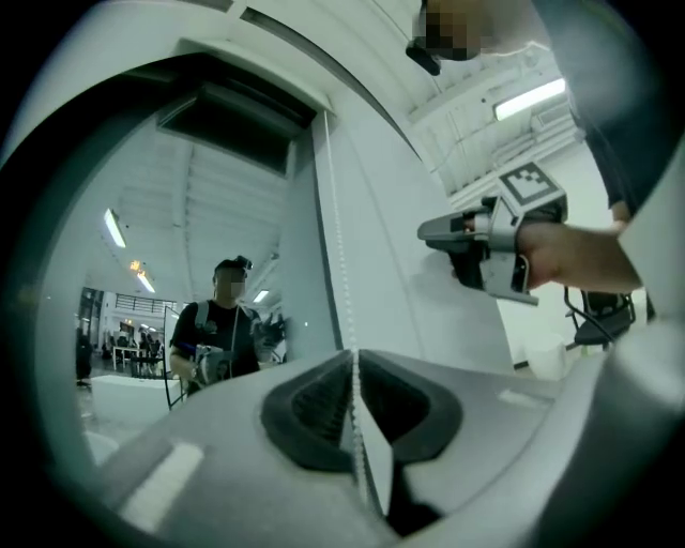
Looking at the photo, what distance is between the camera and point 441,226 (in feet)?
0.674

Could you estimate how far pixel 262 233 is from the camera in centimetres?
240.2

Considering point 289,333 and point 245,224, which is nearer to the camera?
point 289,333

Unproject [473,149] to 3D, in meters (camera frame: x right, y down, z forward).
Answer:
(1.629, -1.601, 1.484)

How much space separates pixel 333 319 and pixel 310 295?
137 mm

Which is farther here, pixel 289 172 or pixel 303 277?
pixel 289 172

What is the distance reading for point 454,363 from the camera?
0.715 ft

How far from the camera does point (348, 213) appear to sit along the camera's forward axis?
0.449 meters

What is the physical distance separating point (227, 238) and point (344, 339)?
9.171ft

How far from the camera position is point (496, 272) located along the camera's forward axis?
147 millimetres

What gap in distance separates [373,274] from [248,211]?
228.8 cm

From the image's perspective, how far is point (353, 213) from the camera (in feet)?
1.424

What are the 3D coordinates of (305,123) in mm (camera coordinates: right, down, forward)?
(-310, -1051, 885)

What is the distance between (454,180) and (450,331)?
273.5 centimetres

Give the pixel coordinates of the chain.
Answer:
[339,236]

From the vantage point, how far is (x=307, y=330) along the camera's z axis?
507 mm

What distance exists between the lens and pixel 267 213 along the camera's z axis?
2.066 metres
